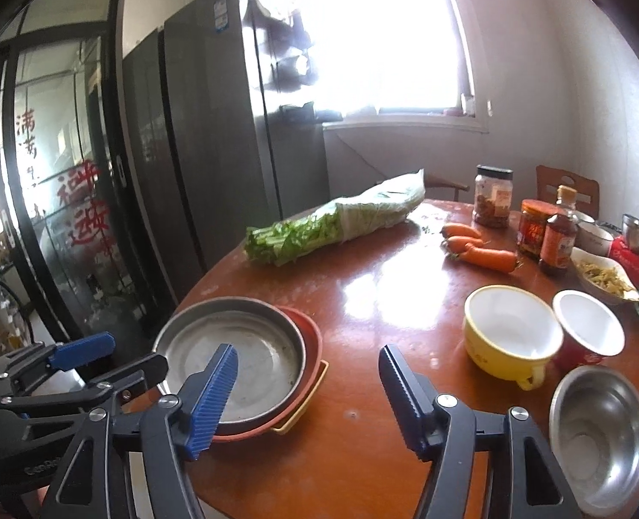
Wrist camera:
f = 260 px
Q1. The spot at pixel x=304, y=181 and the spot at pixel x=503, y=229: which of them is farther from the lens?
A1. spot at pixel x=304, y=181

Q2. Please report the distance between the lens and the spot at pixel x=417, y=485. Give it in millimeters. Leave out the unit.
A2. 123

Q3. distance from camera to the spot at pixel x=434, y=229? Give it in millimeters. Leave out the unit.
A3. 528

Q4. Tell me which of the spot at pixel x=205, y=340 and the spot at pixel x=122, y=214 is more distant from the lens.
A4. spot at pixel x=122, y=214

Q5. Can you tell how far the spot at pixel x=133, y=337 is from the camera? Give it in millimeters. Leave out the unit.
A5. 1188

